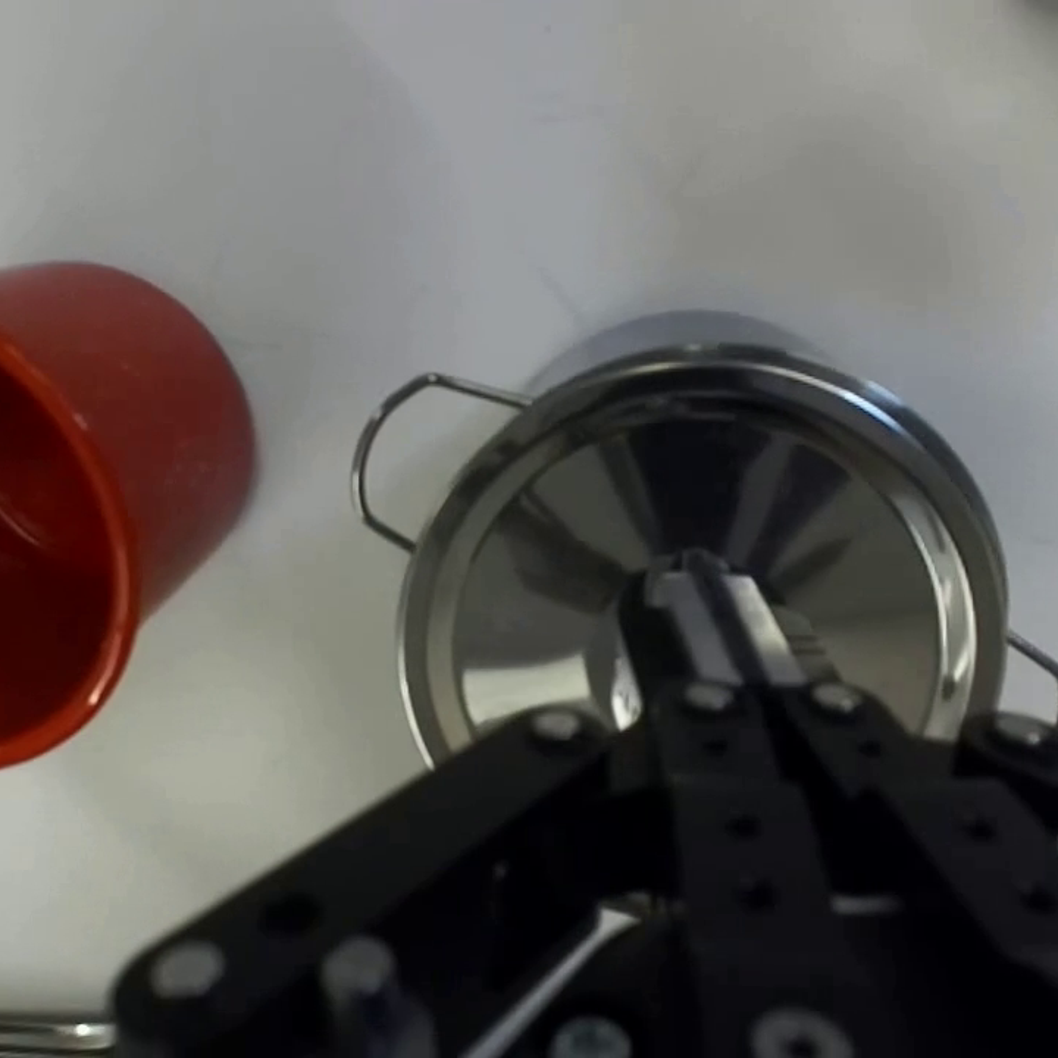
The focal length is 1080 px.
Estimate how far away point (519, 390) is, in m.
0.244
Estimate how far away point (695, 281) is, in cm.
23.1
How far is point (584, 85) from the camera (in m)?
0.220
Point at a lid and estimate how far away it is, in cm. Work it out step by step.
Position in the image: (722, 450)
Opposite edges: (413, 560), (996, 534)
Apparent size = √((996 − 413)² + (560 − 534)²) = 584 px
Physical size ≈ 9.5 cm
Depth = focal length × physical size / apparent size = 1080 × 9.5 / 584 = 17.6 cm
